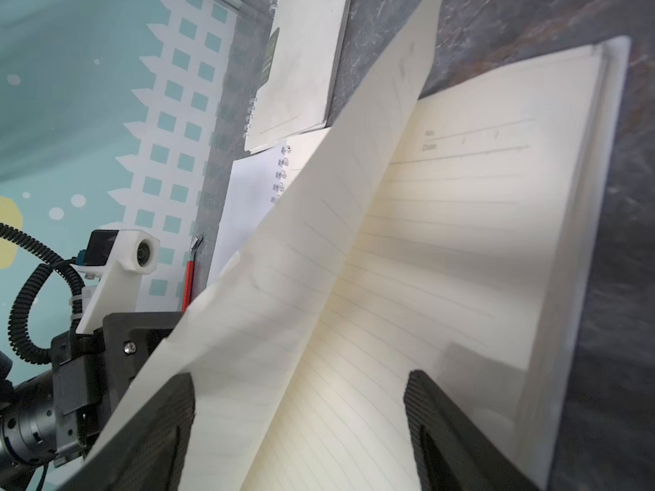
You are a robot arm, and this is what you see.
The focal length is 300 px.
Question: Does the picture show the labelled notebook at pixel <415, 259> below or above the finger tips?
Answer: above

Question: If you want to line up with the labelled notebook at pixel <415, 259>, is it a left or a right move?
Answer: right

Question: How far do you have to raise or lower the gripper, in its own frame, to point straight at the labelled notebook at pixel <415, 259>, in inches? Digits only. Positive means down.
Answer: -0.8

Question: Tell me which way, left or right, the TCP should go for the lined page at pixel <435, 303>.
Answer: right

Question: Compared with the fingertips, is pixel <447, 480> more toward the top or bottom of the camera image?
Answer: bottom

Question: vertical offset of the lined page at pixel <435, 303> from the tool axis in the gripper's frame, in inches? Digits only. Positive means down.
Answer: -0.5

